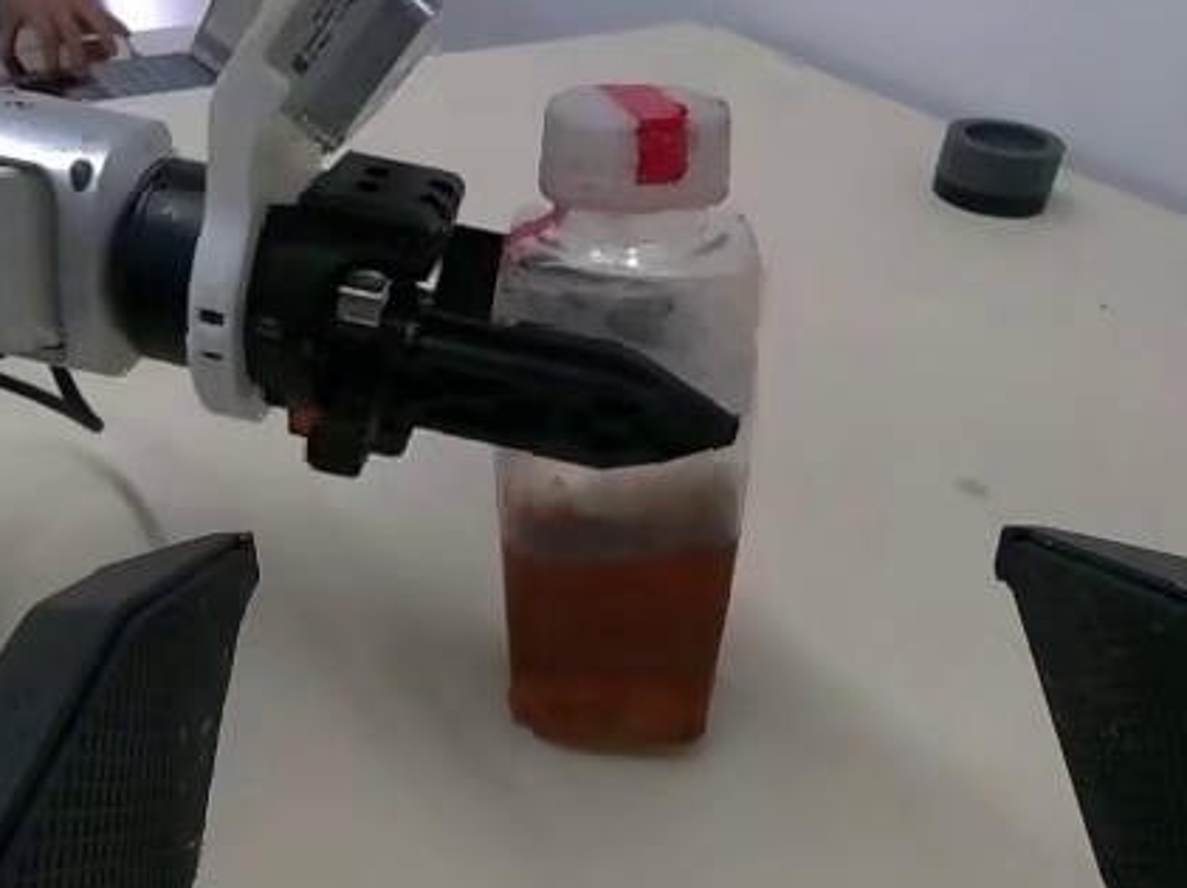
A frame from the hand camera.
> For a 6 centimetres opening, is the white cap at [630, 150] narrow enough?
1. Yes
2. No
1. Yes
